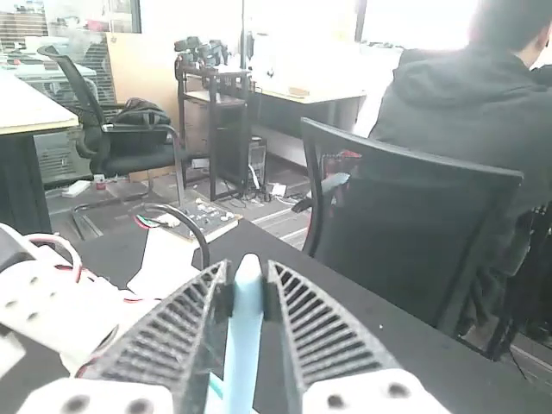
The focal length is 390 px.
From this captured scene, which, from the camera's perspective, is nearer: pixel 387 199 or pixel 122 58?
pixel 387 199

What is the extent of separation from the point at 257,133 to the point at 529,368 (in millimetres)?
1999

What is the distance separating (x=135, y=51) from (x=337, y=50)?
126.3 cm

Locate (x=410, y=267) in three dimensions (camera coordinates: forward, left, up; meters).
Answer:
(0.781, -0.278, -0.132)

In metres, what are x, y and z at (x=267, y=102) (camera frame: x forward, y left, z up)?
(2.508, 0.023, 0.636)

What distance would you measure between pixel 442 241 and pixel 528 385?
0.322m

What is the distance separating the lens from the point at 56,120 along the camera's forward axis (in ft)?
4.152

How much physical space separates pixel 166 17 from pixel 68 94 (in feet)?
2.556

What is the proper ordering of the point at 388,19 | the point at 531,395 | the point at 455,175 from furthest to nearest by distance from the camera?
the point at 388,19
the point at 455,175
the point at 531,395

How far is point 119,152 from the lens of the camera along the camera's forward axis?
5.898 ft

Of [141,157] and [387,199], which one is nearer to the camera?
[387,199]

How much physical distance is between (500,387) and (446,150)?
1.403 ft

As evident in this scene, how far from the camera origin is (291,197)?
7.729 ft

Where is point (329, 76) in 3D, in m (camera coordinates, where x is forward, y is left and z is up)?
(2.619, -0.391, 0.836)

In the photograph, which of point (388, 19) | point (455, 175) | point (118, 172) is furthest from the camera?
point (388, 19)

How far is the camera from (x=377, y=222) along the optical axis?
769 mm

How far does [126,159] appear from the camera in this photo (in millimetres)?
1782

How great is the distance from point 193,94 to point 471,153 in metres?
1.864

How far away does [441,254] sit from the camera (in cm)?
74.1

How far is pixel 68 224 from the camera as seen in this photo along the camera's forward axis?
196.8 cm

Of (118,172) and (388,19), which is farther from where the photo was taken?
(388,19)

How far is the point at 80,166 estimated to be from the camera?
2383mm

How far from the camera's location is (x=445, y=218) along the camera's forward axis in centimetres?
69.9
